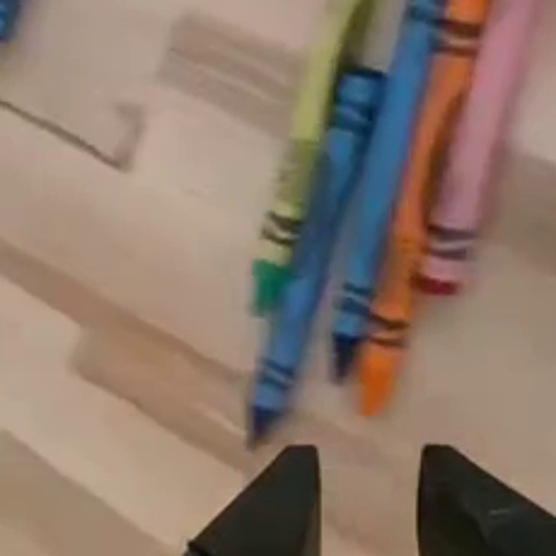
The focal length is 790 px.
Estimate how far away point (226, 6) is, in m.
0.178
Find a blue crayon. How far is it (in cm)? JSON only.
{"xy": [358, 85], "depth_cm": 16.3}
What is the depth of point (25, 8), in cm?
20.1
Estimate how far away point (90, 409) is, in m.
0.217
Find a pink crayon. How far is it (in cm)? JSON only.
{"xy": [455, 221], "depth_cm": 15.9}
